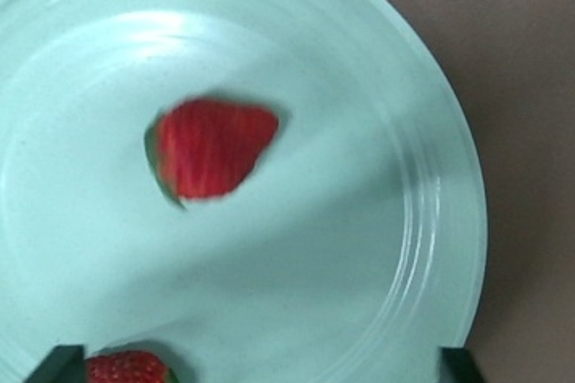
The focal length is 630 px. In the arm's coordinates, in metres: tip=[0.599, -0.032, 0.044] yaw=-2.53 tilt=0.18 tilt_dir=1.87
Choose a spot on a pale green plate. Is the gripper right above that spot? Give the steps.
Pale green plate: pixel (437, 137)
Spot straight below the gripper: (279, 278)
Offset right in the image: about 0.049 m
Offset up in the image: about 0.052 m
Image right, in the arm's axes = (cos(yaw), sin(yaw)) = (cos(-2.53), sin(-2.53)) = (-0.819, -0.574)
Image up, in the arm's axes = (-sin(yaw), cos(yaw)) = (0.574, -0.819)
Move = offset right * image right + offset up * image up = 0.049 * (-0.819, -0.574) + 0.052 * (0.574, -0.819) = (-0.010, -0.071) m
Target = tip + move = (0.599, -0.032) + (-0.010, -0.071) = (0.589, -0.103) m
Length of the move = sqrt((-0.010)^2 + (-0.071)^2) = 0.072 m
Lined up (within 0.02 m)? 0.072 >= 0.02, so no
